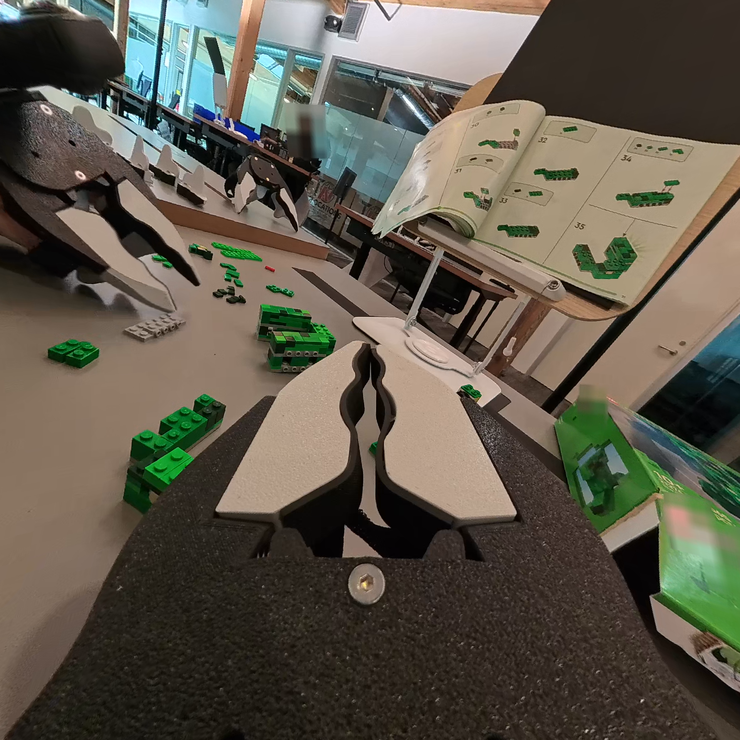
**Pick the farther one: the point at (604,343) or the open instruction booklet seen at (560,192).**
The point at (604,343) is further.

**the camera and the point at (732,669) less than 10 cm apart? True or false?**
False.

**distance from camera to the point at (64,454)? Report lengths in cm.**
Estimated at 14.5 cm.

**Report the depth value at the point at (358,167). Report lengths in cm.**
The depth is 482.2 cm.

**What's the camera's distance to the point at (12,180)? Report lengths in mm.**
That's 190 mm.

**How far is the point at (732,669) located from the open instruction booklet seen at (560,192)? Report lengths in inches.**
About 16.4 in, straight-line.

